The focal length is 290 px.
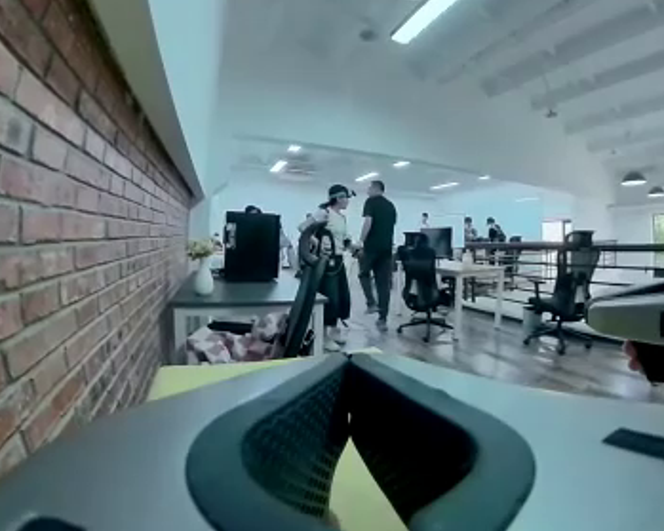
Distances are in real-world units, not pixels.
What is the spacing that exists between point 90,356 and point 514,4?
12.000 feet

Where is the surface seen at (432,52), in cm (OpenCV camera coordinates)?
(122.0, -252.7, 273.7)

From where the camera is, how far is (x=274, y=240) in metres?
1.96

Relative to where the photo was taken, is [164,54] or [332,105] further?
[332,105]

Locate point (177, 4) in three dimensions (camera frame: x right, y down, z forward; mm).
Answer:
(-336, -530, 411)

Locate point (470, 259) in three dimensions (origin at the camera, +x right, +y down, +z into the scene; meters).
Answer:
(1.484, -0.029, 2.904)

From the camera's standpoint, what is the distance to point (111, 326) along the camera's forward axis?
2.137 ft

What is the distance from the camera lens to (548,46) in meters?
2.40

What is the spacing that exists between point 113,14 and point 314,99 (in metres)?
2.92

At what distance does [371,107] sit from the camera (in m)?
3.10

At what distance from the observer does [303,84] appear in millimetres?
2731

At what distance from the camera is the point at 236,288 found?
1.69 metres

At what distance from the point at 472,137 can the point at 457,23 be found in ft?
6.22

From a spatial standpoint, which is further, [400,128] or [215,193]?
[400,128]

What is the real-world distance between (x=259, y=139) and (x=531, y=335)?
136.63 inches

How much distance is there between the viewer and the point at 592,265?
83.84 inches

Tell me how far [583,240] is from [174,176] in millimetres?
3292

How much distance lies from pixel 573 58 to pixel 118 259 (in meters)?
4.69

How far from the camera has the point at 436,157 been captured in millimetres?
3572

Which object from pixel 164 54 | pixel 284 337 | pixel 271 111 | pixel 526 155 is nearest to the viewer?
pixel 164 54

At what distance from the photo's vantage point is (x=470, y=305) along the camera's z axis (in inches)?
151.60

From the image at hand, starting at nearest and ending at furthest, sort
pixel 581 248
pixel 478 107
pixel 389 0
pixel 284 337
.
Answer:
1. pixel 284 337
2. pixel 389 0
3. pixel 581 248
4. pixel 478 107

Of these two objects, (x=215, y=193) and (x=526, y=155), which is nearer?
(x=215, y=193)
